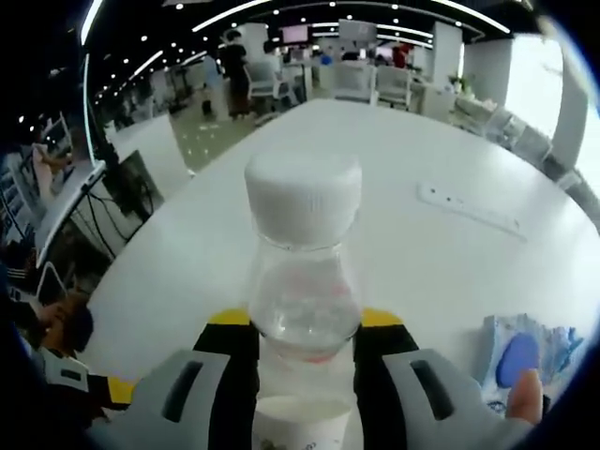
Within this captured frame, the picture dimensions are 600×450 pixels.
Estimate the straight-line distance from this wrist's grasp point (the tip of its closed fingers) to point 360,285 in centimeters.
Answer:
9.6

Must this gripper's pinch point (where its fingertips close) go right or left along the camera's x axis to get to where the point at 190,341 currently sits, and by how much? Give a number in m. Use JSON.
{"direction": "left", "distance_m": 0.137}

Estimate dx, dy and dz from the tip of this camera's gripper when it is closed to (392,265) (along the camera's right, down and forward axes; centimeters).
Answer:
(9.5, -0.1, 9.2)

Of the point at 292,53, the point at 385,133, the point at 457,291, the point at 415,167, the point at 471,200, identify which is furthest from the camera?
the point at 292,53

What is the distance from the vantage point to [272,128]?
21.51 inches

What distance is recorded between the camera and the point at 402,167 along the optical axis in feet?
1.20

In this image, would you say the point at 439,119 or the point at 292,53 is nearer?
the point at 439,119

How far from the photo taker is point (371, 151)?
1.361 feet

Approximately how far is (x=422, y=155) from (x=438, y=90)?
2566 millimetres

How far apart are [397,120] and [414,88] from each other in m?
2.32

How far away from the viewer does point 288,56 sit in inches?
94.10

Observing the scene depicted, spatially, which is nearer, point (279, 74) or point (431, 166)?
point (431, 166)

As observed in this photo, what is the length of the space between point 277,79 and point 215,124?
1.70 meters

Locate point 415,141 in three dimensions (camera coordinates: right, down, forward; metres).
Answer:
(0.311, -0.224, 0.463)

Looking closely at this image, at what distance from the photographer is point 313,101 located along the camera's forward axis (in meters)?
0.78

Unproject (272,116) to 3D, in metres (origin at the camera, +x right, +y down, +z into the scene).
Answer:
(-0.493, -1.612, 2.754)

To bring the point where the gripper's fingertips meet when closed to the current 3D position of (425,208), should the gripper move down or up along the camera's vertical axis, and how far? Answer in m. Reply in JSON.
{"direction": "up", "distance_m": 0.076}

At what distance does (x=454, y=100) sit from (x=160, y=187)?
11.969 ft

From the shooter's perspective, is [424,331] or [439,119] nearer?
[424,331]

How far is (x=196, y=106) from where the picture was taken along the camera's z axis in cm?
335.8

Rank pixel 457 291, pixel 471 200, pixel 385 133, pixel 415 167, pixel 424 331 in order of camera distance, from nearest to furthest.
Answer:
pixel 424 331 < pixel 457 291 < pixel 471 200 < pixel 415 167 < pixel 385 133

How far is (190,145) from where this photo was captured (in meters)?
2.61

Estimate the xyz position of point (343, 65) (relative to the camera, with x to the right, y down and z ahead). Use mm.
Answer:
(426, -1695, 1646)

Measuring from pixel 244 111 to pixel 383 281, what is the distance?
11.532ft

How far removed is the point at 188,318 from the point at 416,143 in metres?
0.61

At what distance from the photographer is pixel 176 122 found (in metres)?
3.26

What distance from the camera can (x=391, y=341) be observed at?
6.7 centimetres
